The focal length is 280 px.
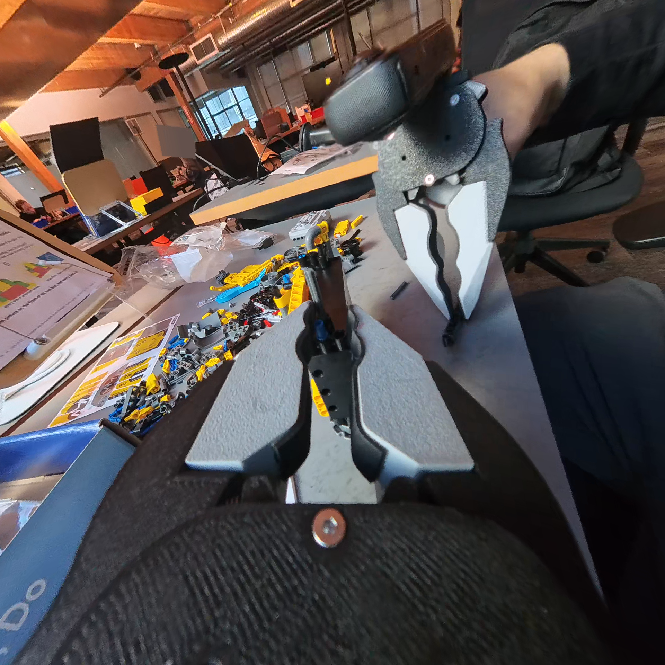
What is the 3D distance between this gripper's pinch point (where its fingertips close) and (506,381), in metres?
0.138

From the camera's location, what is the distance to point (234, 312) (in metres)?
0.412

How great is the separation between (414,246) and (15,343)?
19.06 inches

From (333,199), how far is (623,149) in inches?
39.24

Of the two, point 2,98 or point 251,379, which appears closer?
point 251,379

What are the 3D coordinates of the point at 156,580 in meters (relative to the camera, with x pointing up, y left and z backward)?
(-0.039, 0.028, -0.044)

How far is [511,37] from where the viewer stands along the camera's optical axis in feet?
2.588

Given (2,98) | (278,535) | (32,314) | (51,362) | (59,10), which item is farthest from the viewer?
(2,98)

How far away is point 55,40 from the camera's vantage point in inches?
144.82

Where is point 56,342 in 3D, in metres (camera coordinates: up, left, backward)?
(-0.013, 0.376, -0.380)

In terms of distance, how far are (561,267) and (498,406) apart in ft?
3.795

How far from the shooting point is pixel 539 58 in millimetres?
208

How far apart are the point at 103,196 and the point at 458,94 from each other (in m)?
2.191

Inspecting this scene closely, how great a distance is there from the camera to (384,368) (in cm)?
9.1

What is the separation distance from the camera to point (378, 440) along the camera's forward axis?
69mm

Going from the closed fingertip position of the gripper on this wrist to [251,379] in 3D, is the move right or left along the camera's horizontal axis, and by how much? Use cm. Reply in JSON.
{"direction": "left", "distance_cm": 2.5}

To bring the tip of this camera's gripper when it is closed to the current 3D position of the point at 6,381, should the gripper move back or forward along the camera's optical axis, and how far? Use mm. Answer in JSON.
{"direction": "forward", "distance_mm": 170}

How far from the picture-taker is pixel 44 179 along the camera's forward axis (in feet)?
15.895

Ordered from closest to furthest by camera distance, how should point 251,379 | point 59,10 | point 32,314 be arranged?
point 251,379 < point 32,314 < point 59,10

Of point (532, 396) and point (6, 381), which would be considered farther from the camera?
point (6, 381)

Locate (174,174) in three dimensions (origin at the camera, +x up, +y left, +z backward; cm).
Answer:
(268.2, 267.1, -472.3)

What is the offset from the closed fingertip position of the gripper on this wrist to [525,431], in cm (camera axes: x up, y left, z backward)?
(-7.4, -11.6, -1.5)

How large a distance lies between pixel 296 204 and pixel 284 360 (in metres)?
0.742

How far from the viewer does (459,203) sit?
196 mm

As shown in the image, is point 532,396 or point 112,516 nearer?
point 112,516

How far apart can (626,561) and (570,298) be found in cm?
26.4

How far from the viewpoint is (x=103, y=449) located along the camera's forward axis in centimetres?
19.7
